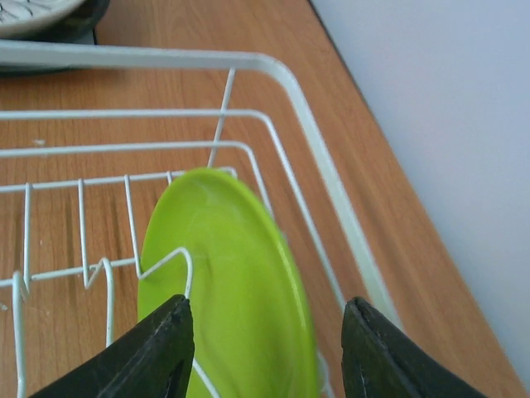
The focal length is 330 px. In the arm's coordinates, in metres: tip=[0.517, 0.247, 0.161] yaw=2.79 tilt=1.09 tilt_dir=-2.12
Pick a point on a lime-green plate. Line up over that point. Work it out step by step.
Lime-green plate: pixel (240, 274)
Spot straight below the gripper: (237, 330)
Error right in the picture ≈ -0.001 m
Error up in the picture ≈ 0.020 m
Picture right, in the arm's axes = (cos(yaw), sin(yaw)) = (cos(2.79), sin(2.79)) = (-0.939, 0.344)
Picture up, in the arm's axes = (-sin(yaw), cos(yaw)) = (-0.344, -0.939)
Move = error right × picture right + error up × picture up = -0.001 × (-0.939, 0.344) + 0.020 × (-0.344, -0.939) = (-0.006, -0.019) m
Goal = tip + move = (0.517, 0.247) + (-0.006, -0.019) = (0.511, 0.228) m
Length of the move = √((-0.006)² + (-0.019)²) = 0.01992 m
Lined up already (within 0.02 m)? 0.01992 < 0.02, so yes
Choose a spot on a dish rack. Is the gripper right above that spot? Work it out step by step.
Dish rack: pixel (166, 56)
Spot straight below the gripper: (237, 330)
Error right in the picture ≈ -0.050 m
Error up in the picture ≈ 0.131 m
Picture right, in the arm's axes = (cos(yaw), sin(yaw)) = (cos(2.79), sin(2.79)) = (-0.939, 0.344)
Picture up, in the arm's axes = (-sin(yaw), cos(yaw)) = (-0.344, -0.939)
Move = error right × picture right + error up × picture up = -0.050 × (-0.939, 0.344) + 0.131 × (-0.344, -0.939) = (0.002, -0.140) m
Goal = tip + move = (0.517, 0.247) + (0.002, -0.140) = (0.519, 0.107) m
Length of the move = √(0.002² + (-0.140)²) = 0.140 m
Lined up (within 0.02 m)? 0.140 ≥ 0.02, so no
